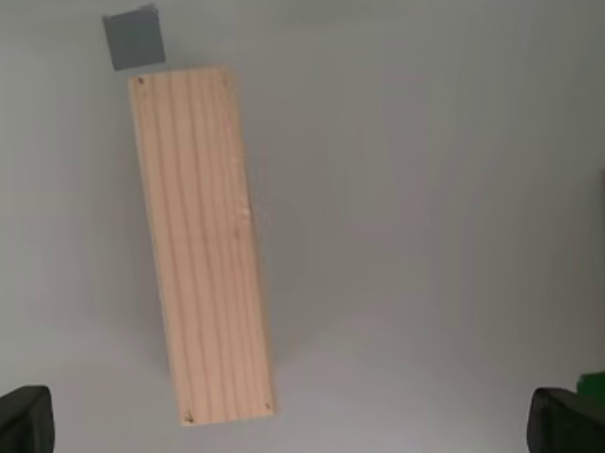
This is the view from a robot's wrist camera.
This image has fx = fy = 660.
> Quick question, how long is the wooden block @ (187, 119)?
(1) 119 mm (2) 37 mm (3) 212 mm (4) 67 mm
1
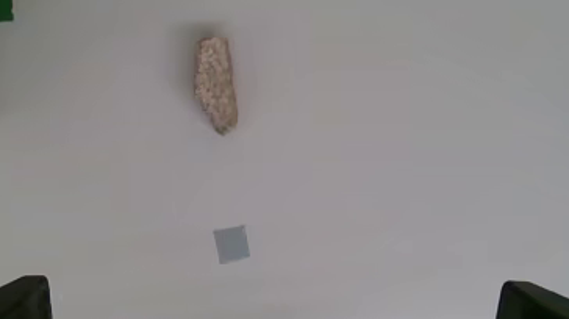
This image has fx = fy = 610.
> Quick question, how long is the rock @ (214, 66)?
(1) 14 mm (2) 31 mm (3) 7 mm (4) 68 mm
4
